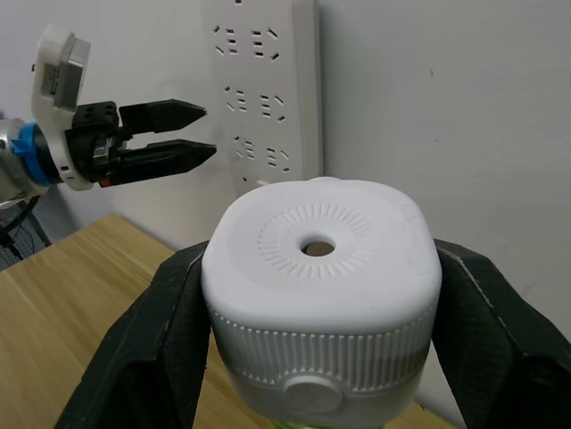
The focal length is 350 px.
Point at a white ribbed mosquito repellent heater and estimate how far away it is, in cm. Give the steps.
Position in the image: (322, 274)
Opposite edges: (204, 293), (434, 310)
Size in the image = √((434 − 204)² + (310 − 293)²) = 231 px
Actual size ≈ 4.8 cm
Depth = focal length × actual size / size in the image = 350 × 4.8 / 231 = 7.3 cm
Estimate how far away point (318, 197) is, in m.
0.10
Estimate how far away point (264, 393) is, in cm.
7.8
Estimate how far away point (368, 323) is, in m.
0.07
